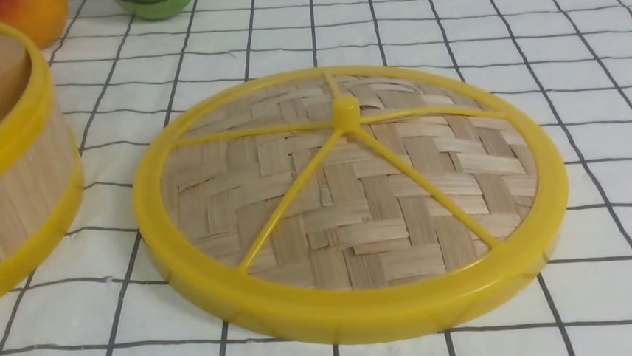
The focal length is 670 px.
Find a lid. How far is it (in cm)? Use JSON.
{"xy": [351, 204], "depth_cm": 30.7}
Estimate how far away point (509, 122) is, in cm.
36.6
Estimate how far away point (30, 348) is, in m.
0.29
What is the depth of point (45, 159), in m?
0.33
